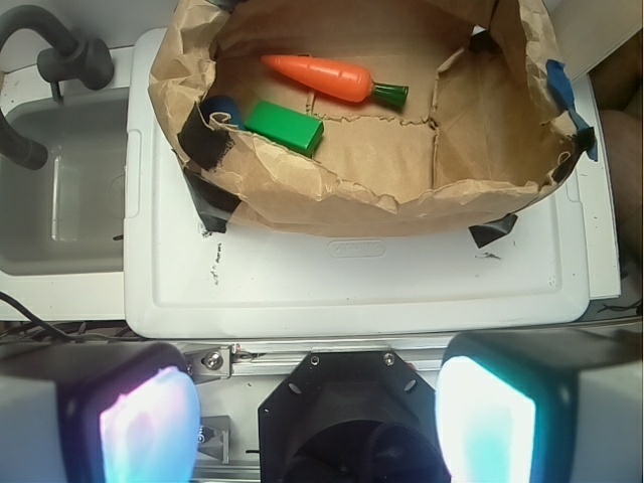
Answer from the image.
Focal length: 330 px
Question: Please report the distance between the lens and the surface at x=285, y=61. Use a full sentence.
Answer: From where the picture was taken, the surface at x=285, y=61 is about 0.274 m away.

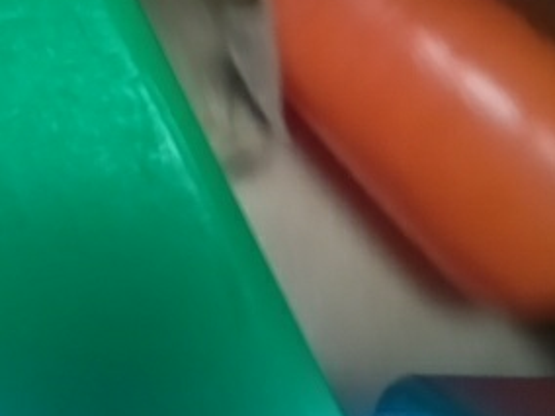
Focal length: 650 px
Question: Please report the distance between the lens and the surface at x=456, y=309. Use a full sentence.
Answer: From where the picture was taken, the surface at x=456, y=309 is about 0.100 m away.

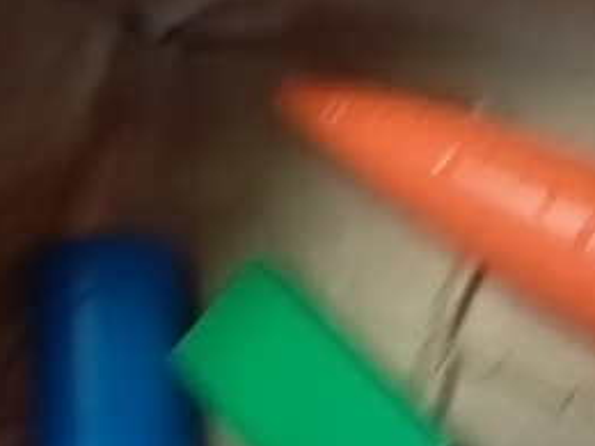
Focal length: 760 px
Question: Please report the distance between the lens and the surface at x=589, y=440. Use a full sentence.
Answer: From where the picture was taken, the surface at x=589, y=440 is about 0.139 m away.

